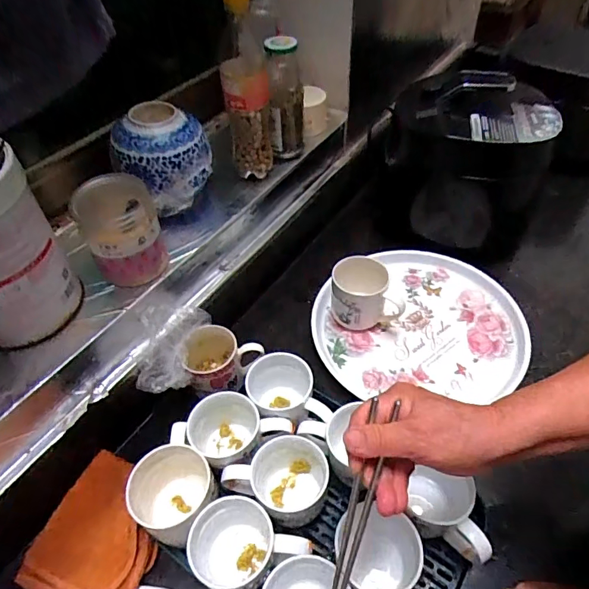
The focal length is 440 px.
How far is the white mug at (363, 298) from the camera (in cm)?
67.3
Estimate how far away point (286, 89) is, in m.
0.631
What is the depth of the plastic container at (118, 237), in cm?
51.9
